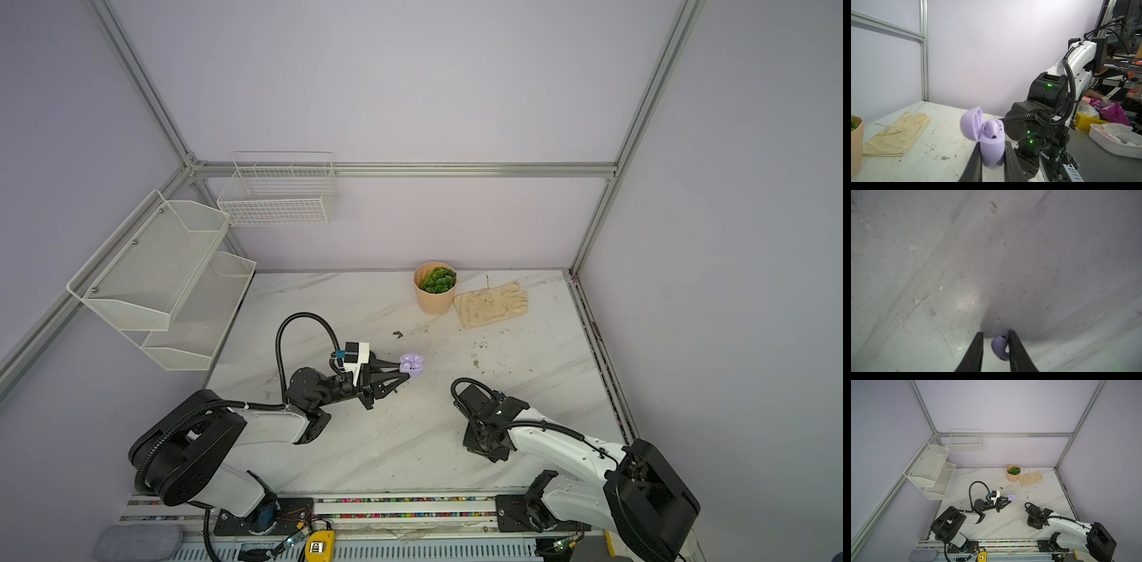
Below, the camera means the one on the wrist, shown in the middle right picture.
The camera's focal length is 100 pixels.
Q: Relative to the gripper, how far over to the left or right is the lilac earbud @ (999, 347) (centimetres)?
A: I need to move sideways to line up with the lilac earbud @ (999, 347), and the move is 0.5 centimeters right.
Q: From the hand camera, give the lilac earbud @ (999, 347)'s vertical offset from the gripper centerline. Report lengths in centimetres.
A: In the end effector frame, the vertical misalignment between the approach axis and the lilac earbud @ (999, 347) is 0.2 centimeters down.
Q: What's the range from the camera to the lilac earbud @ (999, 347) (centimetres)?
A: From the lens, the lilac earbud @ (999, 347) is about 8.8 centimeters away.
